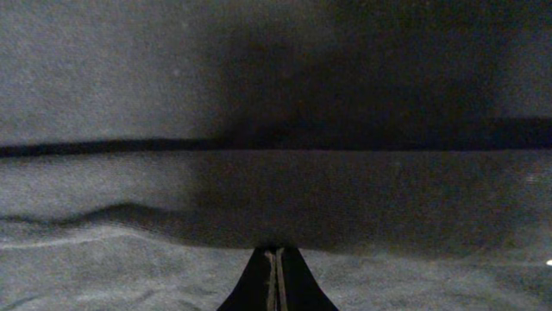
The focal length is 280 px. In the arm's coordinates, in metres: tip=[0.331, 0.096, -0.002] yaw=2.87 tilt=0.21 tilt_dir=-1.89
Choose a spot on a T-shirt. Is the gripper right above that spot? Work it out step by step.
T-shirt: at (172, 112)
Where the gripper would land: (272, 246)
Error right in the image ≈ -0.034 m
Error up in the image ≈ 0.048 m
Image right, in the arm's axes = (cos(yaw), sin(yaw)) = (cos(2.87), sin(2.87)) = (-0.963, 0.268)
Image up, in the arm's axes = (-sin(yaw), cos(yaw)) = (-0.268, -0.963)
Move = error right · image right + error up · image up = -0.034 · (-0.963, 0.268) + 0.048 · (-0.268, -0.963) = (0.020, -0.055) m
Goal = tip + move = (0.331, 0.096) + (0.020, -0.055) = (0.351, 0.041) m
Length of the move = √(0.020² + (-0.055)²) = 0.059 m
Lined up (within 0.02 m)? 0.059 ≥ 0.02, so no
